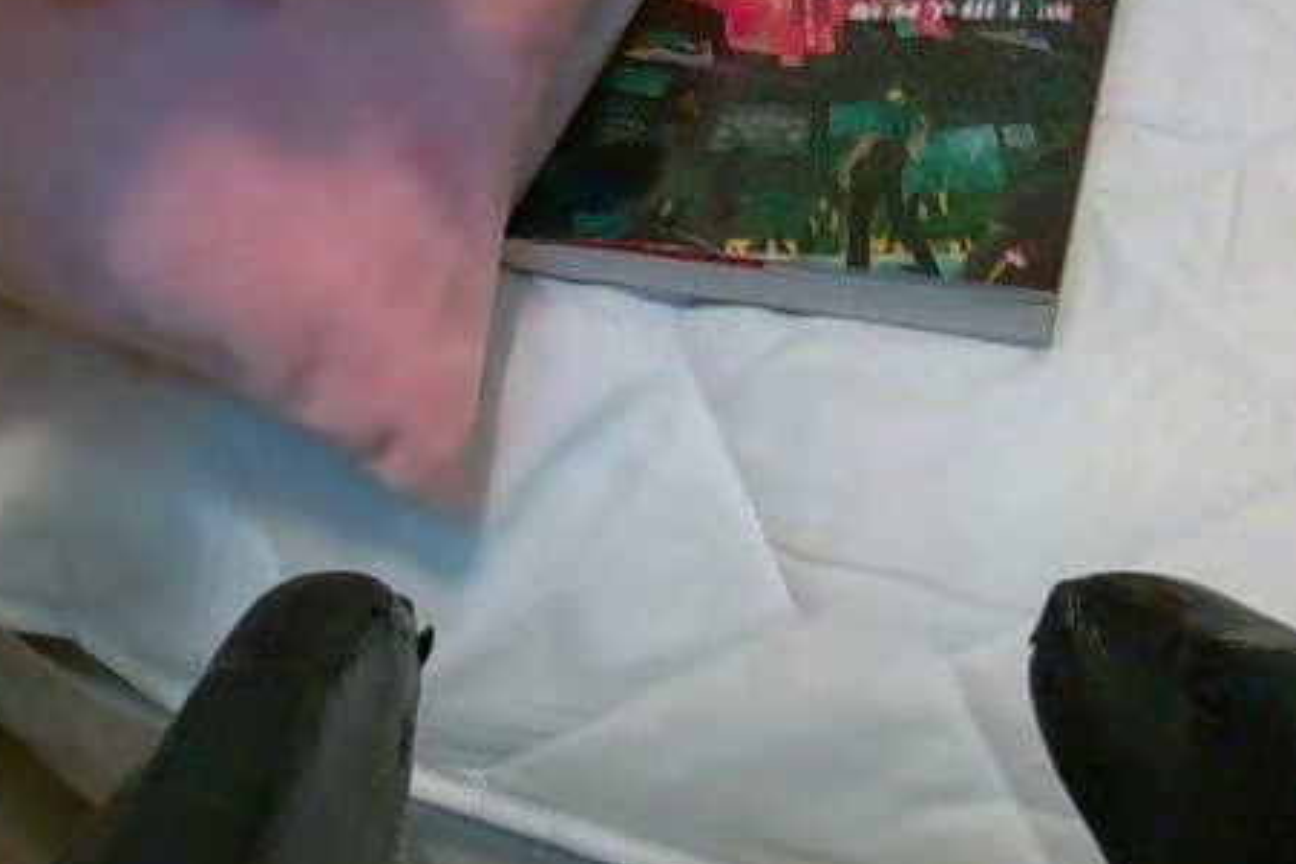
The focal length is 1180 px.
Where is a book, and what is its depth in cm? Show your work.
Location: (862, 70)
Opposite edges: (621, 40), (1095, 101)
Size in the image = √((1095 − 621)² + (101 − 40)²) = 478 px
Physical size ≈ 13.4 cm
Distance from the camera = focal length × physical size ÷ size in the image = 1180 × 13.4 ÷ 478 = 33.1 cm
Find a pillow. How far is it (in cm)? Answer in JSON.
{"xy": [188, 139], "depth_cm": 23.8}
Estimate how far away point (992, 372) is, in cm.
26.6
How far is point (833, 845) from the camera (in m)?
0.25
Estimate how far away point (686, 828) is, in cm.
26.5
